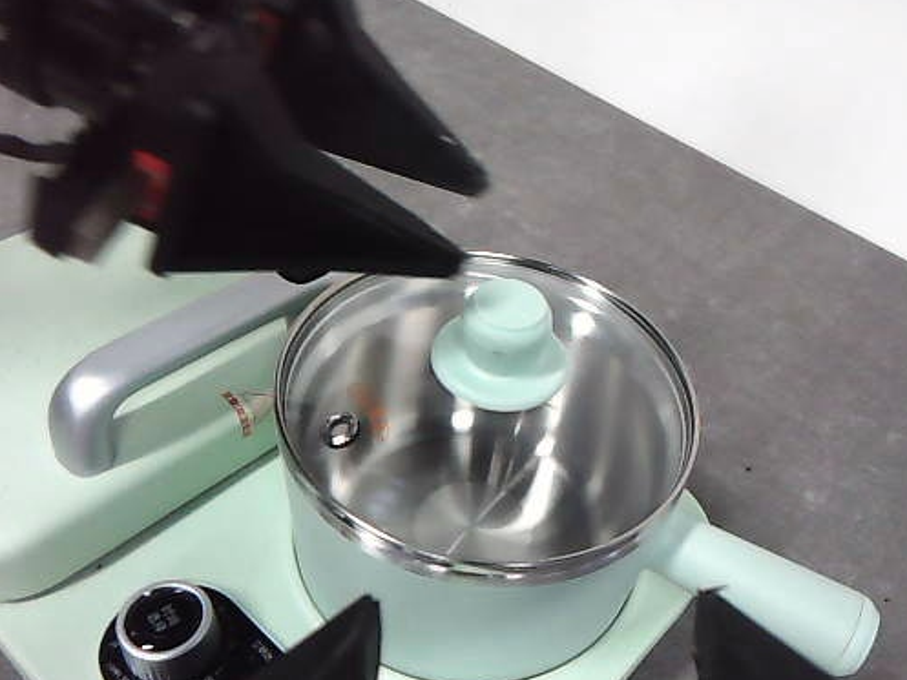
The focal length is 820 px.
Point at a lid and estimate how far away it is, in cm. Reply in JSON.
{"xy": [531, 372], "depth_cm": 28.2}
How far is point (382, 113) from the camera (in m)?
0.256
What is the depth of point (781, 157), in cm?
69.9
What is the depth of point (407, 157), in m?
0.263
